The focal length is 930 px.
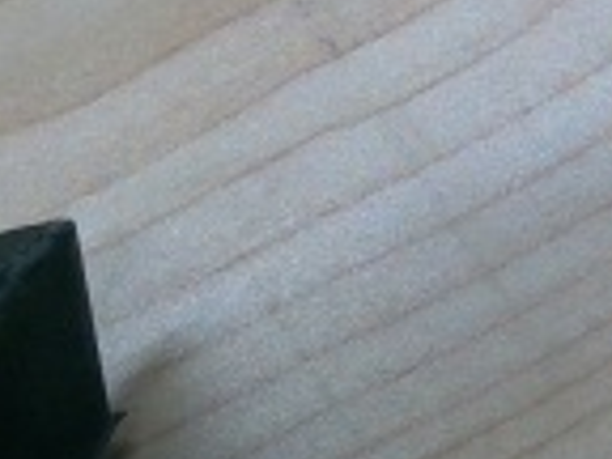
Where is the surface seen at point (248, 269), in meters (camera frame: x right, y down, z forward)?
(-0.006, 0.004, 0.104)

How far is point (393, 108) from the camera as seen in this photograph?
11.0cm

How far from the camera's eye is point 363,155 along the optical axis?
0.354ft

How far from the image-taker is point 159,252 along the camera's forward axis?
0.107 m

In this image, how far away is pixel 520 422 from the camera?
0.300 feet

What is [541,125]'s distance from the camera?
0.105m

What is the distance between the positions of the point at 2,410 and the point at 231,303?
3.2cm

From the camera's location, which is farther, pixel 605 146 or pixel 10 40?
pixel 10 40

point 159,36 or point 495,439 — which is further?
point 159,36

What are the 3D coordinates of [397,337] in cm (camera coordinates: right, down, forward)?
(1.0, 1.1, 9.8)

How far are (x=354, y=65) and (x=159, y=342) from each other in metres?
0.040

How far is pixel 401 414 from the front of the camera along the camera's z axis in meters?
0.094

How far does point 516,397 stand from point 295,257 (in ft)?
0.095

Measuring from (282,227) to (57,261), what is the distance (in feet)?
0.094

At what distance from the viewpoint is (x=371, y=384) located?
96mm

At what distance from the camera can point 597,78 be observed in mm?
107

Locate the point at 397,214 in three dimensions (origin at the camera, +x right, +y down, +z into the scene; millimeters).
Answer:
(10, -2, 104)

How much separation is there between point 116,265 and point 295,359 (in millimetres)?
23

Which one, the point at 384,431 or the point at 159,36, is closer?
the point at 384,431

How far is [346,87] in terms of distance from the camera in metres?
0.112
